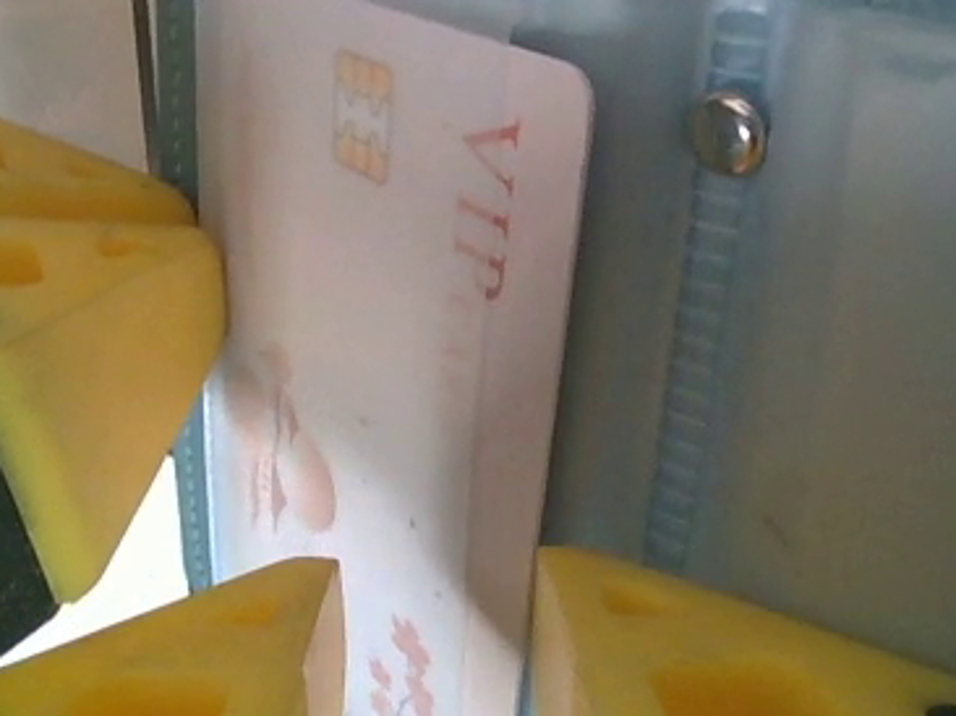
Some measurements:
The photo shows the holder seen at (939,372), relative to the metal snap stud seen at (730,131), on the right.
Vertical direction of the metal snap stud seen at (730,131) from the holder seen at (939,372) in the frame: up
